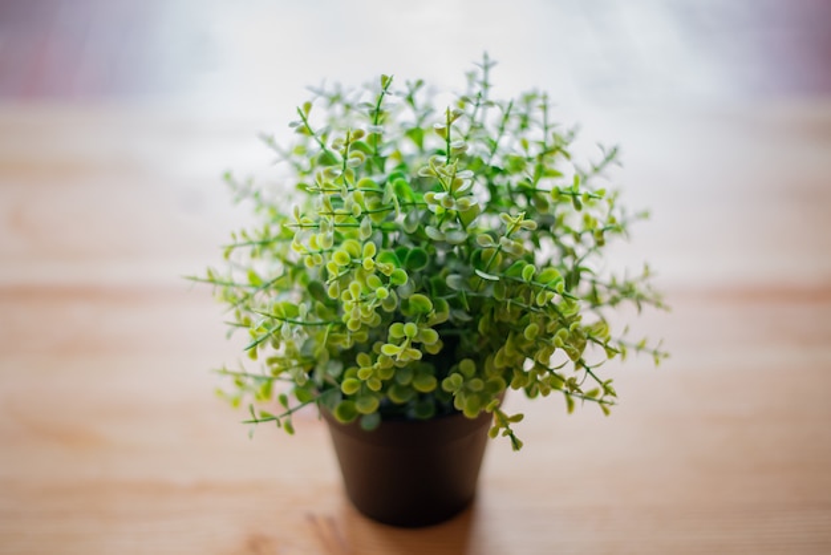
**Quick one: is the black plant pot at (412, 466) under 0.036 metres wide?
(A) Yes
(B) No**
(B) No

**Determine the physical width of the potted plant at (426, 282).
(A) 0.140 metres
(B) 0.221 metres**
(B) 0.221 metres

**What's the camera's distance to the potted plant at (426, 282)?
(A) 0.711 metres
(B) 0.384 metres**
(A) 0.711 metres

**Find the distance between the black plant pot at (412, 466) and the camera.
(A) 0.759 metres
(B) 1.087 metres**
(A) 0.759 metres

